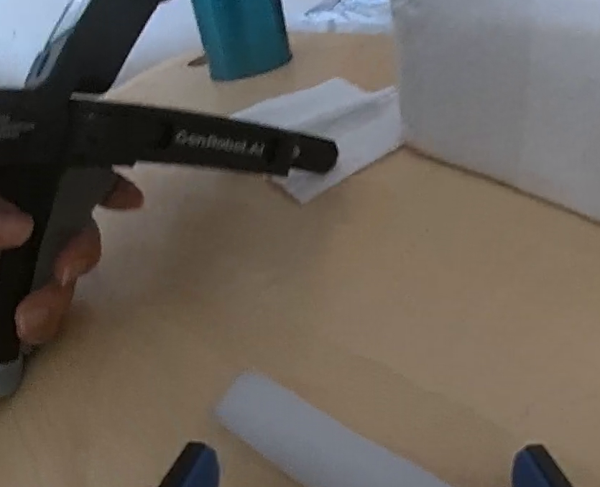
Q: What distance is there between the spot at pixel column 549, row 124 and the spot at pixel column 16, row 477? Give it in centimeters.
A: About 27.5 centimeters
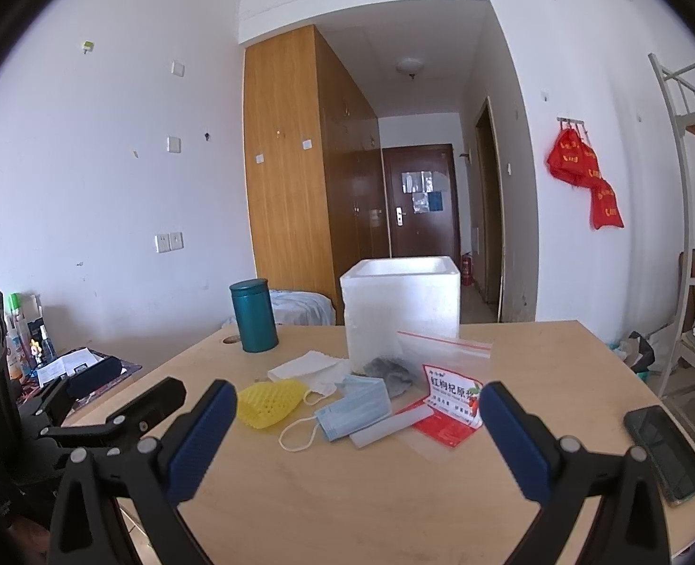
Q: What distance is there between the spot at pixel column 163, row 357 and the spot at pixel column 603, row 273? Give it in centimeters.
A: About 252.2 centimeters
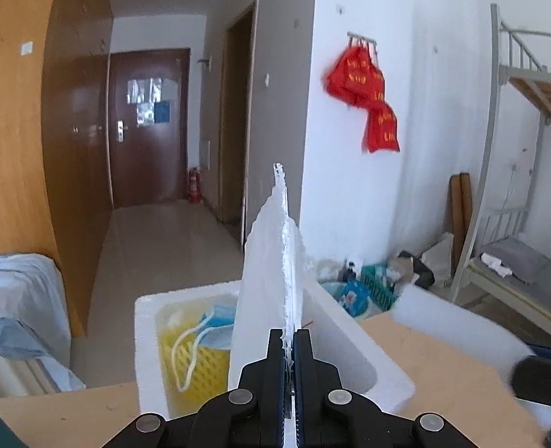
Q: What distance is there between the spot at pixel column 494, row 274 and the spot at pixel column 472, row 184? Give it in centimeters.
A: About 125.8 centimeters
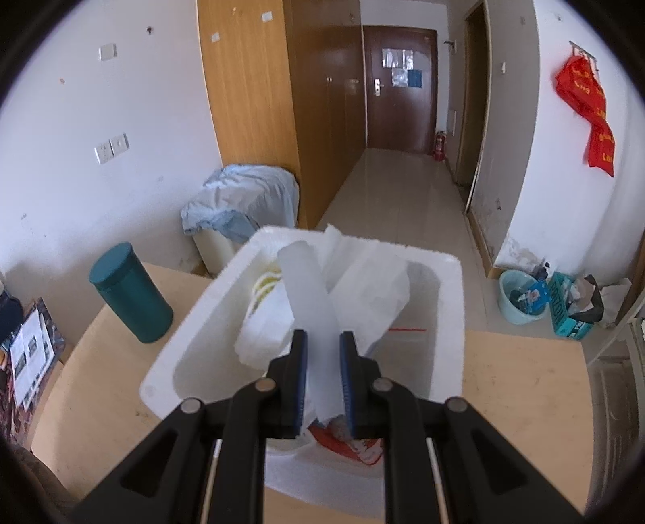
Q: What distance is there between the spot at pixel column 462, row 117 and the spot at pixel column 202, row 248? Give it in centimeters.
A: About 275.9 centimeters
